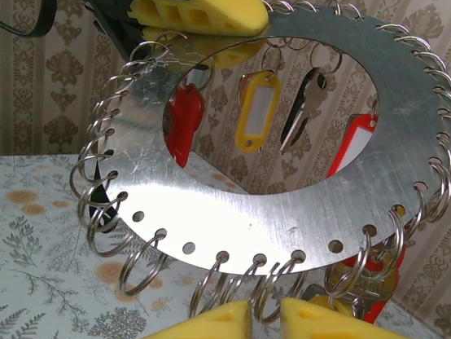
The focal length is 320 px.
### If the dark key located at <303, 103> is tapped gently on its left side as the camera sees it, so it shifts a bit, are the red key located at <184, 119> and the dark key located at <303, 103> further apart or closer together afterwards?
further apart

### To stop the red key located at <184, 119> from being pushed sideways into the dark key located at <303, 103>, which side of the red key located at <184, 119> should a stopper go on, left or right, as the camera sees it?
right

